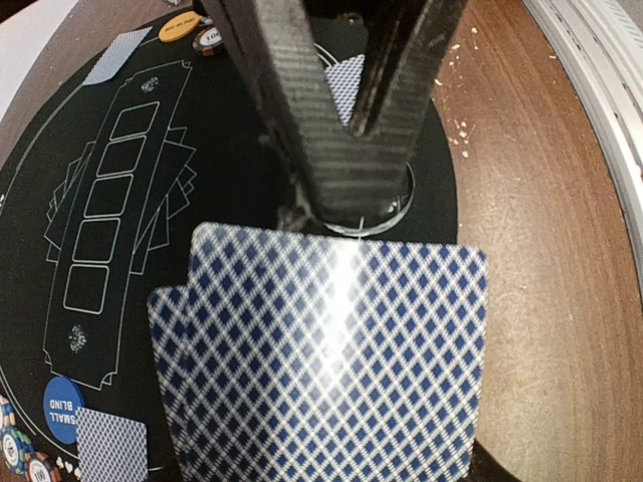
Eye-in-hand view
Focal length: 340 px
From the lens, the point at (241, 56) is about 6 cm away.
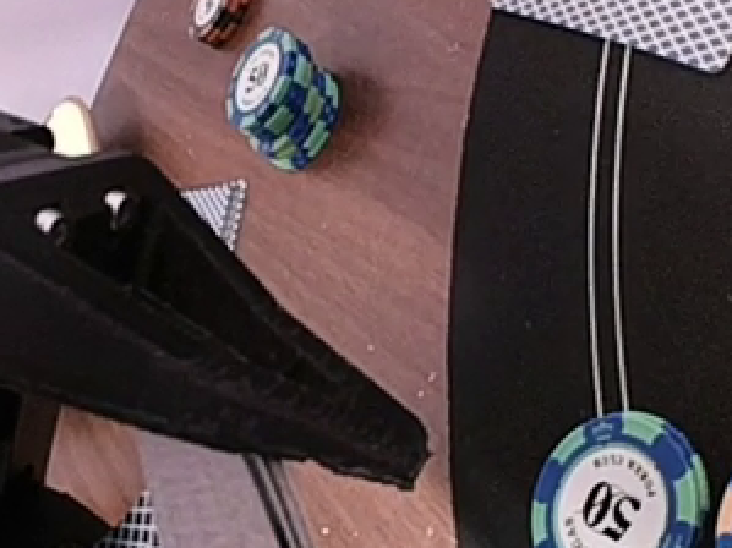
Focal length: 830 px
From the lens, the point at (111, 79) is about 50 cm away.
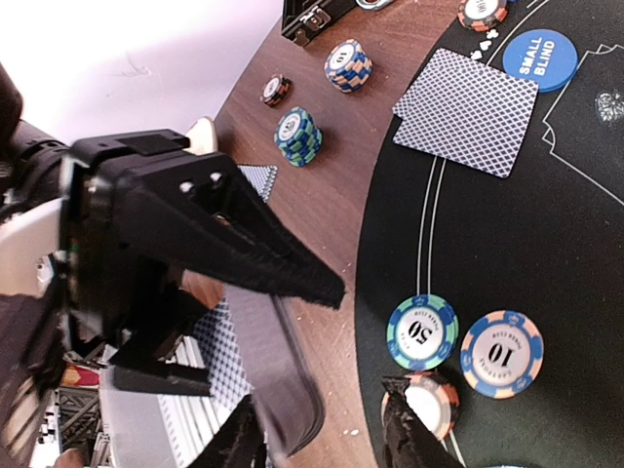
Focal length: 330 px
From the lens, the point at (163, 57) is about 44 cm away.
